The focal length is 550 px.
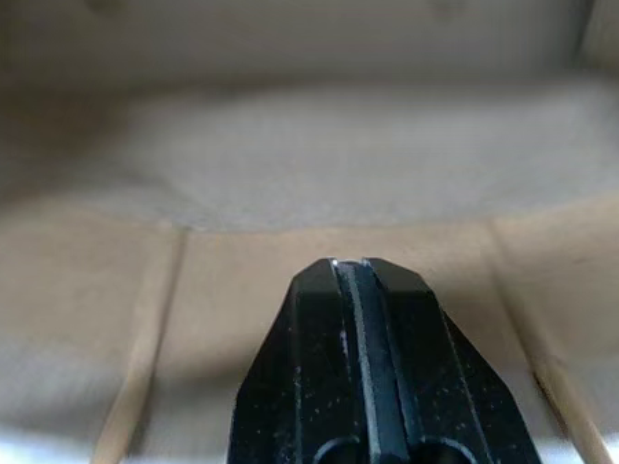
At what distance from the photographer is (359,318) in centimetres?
7.5

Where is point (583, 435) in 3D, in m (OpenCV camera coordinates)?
(0.043, 0.032, 0.085)

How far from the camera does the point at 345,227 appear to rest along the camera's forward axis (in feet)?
0.474

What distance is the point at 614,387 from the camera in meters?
0.092

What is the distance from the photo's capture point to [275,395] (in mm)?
64

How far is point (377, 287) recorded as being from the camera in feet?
0.268

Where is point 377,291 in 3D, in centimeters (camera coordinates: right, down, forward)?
(1.0, 0.9, 8.0)

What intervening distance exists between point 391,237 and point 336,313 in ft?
0.223

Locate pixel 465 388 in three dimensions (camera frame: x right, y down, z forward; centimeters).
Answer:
(1.8, 1.8, 6.5)

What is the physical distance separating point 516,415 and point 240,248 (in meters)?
0.084

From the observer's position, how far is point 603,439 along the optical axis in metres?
0.084

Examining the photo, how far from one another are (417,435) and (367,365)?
0.011 m

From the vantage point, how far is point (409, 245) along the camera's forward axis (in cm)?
13.6

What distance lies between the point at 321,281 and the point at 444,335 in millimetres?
20

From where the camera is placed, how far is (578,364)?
9.6cm

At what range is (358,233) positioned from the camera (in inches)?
5.60

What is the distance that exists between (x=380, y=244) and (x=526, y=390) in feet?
0.171
